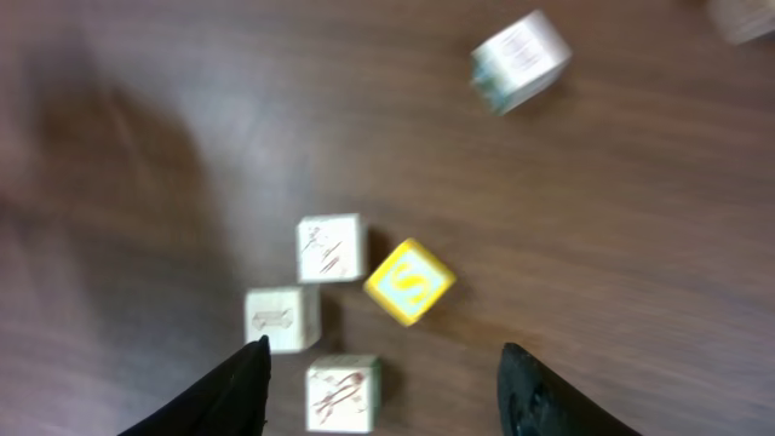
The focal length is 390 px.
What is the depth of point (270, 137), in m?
0.233
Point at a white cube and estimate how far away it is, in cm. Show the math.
Location: (281, 308)
Opposite edges: (282, 287), (282, 353)
Apparent size = 353 − 287 = 66 px
Physical size ≈ 3.1 cm
Depth = focal length × physical size ÷ apparent size = 390 × 3.1 ÷ 66 = 18.3 cm
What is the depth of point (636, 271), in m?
0.200
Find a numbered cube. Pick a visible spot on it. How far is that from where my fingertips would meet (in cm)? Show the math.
Where the fingertips would meet: pixel (382, 361), depth ≈ 9.5 cm
Numbered cube: pixel (409, 280), depth ≈ 18.4 cm
Forward = object depth − fingertip depth = 18.4 − 9.5 = 8.9 cm
Right of the fingertips ≈ 1.2 cm
Down from the fingertips ≈ -0.5 cm
Straight-line distance = √(forward² + right² + down²) = √(8.9² + 1.2² + (-0.5)²) = 9.0 cm
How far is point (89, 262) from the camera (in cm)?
23.9
